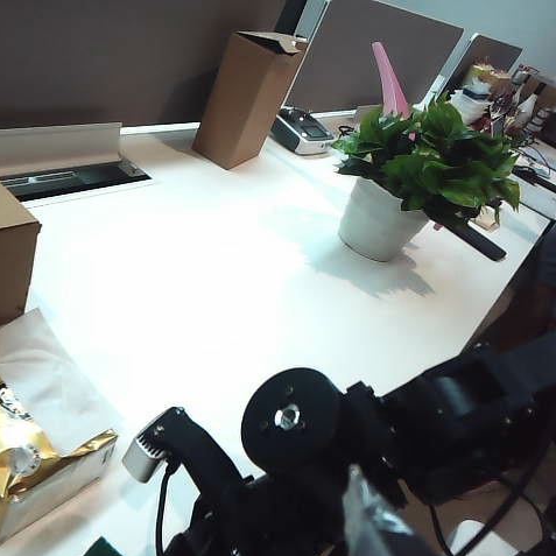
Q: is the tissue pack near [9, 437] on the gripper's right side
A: no
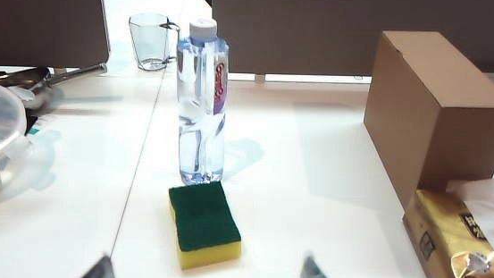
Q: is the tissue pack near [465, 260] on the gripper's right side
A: yes
